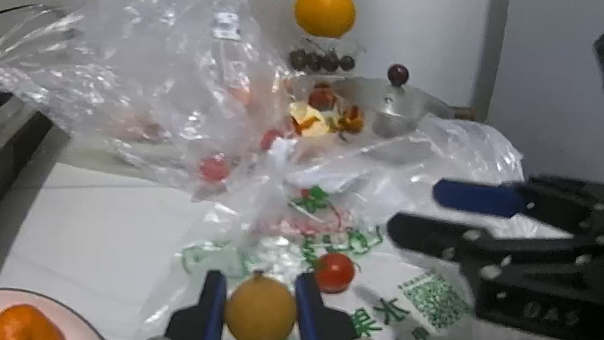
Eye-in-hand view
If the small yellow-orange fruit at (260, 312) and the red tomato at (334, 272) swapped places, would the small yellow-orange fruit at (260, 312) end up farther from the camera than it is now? yes
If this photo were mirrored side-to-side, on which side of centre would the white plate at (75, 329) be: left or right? right
